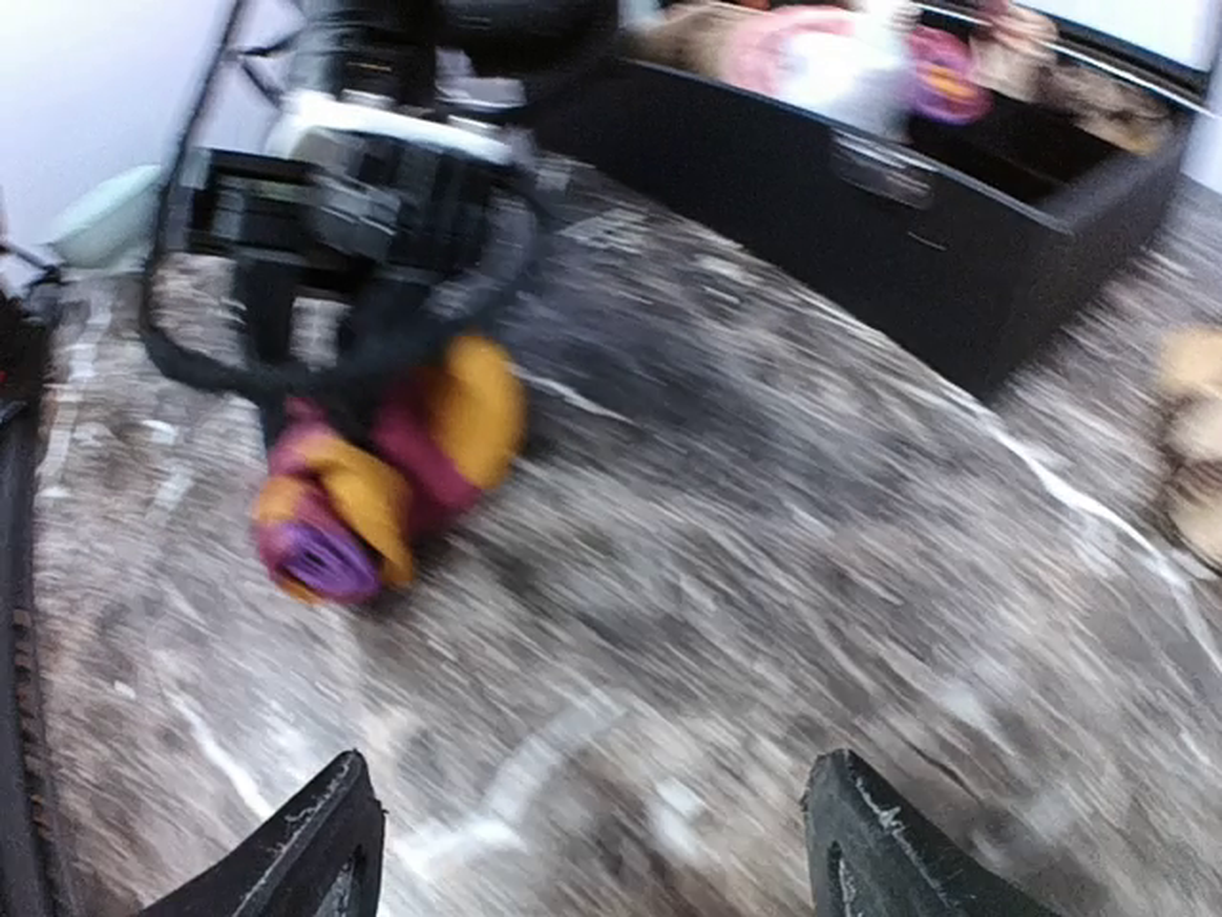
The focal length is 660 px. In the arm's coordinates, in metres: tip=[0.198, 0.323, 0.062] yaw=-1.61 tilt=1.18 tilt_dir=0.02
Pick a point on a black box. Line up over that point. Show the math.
Black box: pixel (961, 239)
Where the gripper would land: (628, 841)
Offset right in the picture ≈ 0.116 m
Offset up in the picture ≈ 0.145 m
Picture right, in the arm's axes = (cos(yaw), sin(yaw)) = (cos(-1.61), sin(-1.61)) = (-0.039, -0.999)
Picture up, in the arm's axes = (-sin(yaw), cos(yaw)) = (0.999, -0.039)
Move = offset right * picture right + offset up * picture up = 0.116 * (-0.039, -0.999) + 0.145 * (0.999, -0.039) = (0.140, -0.122) m
Target = tip + move = (0.198, 0.323) + (0.140, -0.122) = (0.338, 0.201) m
Distance to move = sqrt(0.140^2 + (-0.122)^2) = 0.186 m
Lined up already (within 0.02 m)? 0.186 >= 0.02, so no
